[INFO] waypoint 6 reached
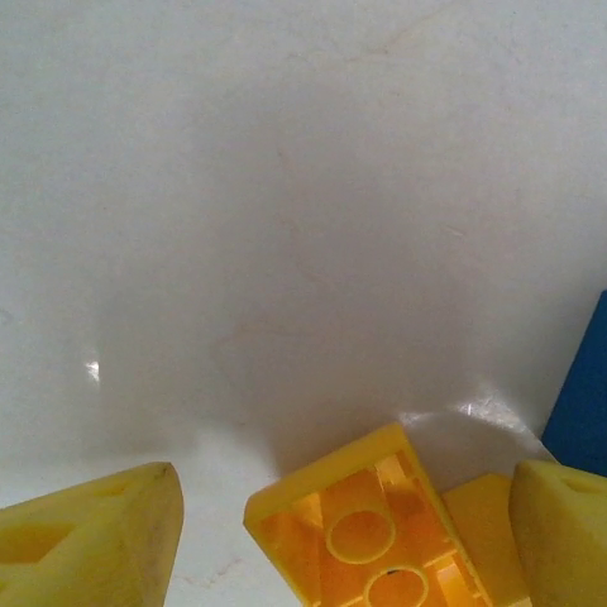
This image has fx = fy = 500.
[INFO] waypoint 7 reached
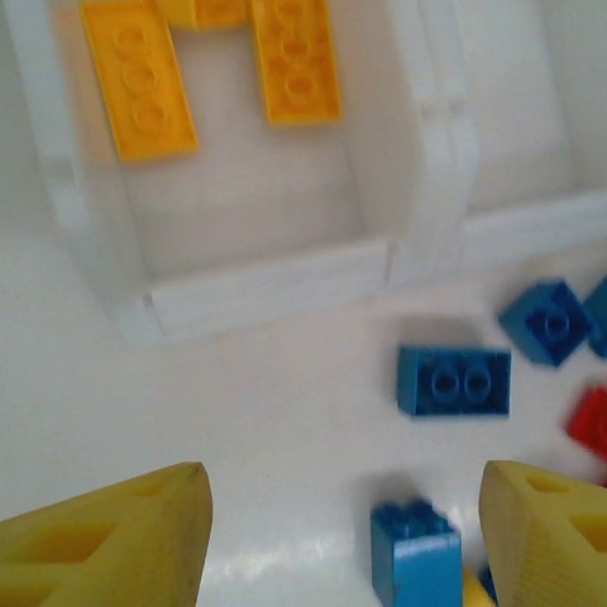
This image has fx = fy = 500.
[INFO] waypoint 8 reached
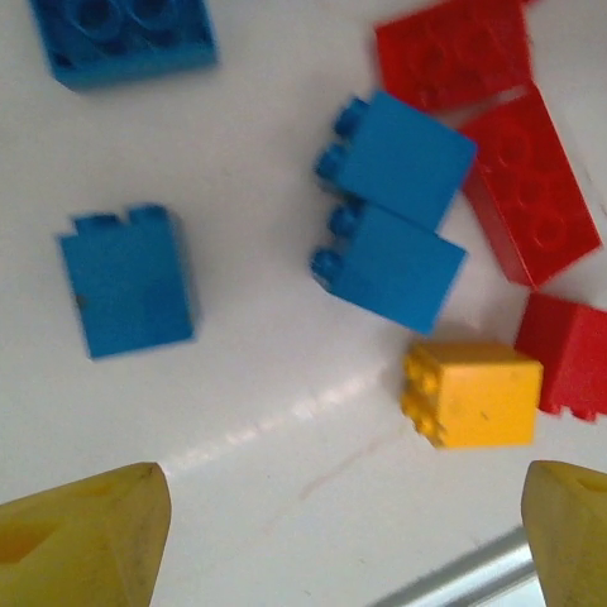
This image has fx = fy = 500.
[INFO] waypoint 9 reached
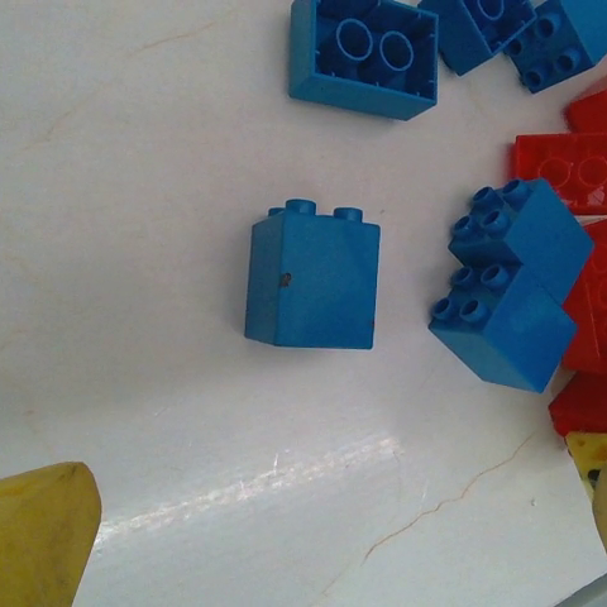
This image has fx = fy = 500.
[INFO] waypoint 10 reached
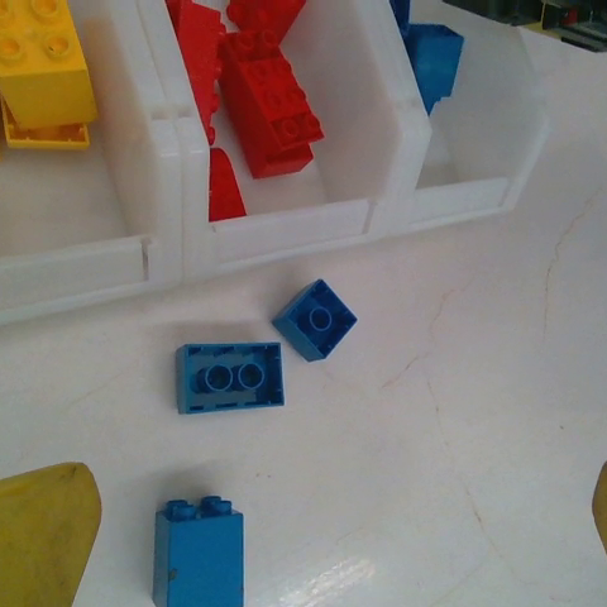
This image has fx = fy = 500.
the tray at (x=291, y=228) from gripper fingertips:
17.1 cm
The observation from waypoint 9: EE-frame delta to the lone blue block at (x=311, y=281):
left 0.9 cm, up 1.6 cm and forward 6.1 cm
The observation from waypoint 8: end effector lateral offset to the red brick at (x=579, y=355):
right 8.6 cm
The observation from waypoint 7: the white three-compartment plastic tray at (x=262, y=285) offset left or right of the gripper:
left 3.0 cm
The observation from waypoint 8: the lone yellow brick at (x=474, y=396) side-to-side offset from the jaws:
right 4.6 cm
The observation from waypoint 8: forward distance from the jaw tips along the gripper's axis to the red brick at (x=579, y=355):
8.5 cm
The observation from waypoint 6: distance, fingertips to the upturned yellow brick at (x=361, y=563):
1.4 cm
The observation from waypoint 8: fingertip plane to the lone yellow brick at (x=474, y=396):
7.4 cm
